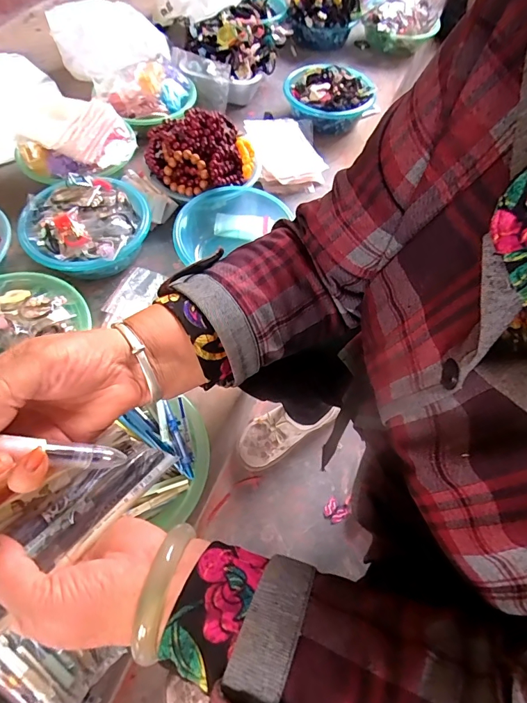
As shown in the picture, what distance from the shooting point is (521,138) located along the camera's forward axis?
175 millimetres

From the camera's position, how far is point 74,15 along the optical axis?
0.924 m

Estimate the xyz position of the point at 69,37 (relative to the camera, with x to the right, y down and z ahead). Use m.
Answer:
(-0.470, -0.762, 0.959)

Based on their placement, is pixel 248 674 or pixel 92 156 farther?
pixel 92 156

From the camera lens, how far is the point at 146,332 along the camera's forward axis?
0.279 meters

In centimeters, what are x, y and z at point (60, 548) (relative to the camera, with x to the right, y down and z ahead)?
(-13.3, 12.9, 25.8)

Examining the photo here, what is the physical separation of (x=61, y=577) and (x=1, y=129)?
0.966m

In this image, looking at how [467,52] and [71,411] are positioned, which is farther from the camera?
[71,411]

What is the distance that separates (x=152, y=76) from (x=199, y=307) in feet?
2.882

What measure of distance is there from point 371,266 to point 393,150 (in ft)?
0.290

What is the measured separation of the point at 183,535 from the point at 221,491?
1.699ft

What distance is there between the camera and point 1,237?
28.55 inches

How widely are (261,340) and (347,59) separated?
1.325 m

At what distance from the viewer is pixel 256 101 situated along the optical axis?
1063 mm

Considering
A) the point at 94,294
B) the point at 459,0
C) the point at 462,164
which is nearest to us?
the point at 462,164

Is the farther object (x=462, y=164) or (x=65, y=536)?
(x=65, y=536)

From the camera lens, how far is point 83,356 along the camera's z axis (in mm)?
241

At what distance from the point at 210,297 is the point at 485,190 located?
18.9 centimetres

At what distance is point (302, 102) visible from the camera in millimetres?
976

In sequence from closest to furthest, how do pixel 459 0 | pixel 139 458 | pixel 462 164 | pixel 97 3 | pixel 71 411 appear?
1. pixel 462 164
2. pixel 71 411
3. pixel 139 458
4. pixel 97 3
5. pixel 459 0

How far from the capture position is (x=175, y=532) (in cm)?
25.5

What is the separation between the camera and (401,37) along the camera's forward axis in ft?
3.907

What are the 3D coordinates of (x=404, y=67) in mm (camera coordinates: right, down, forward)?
(432, -868, 1207)
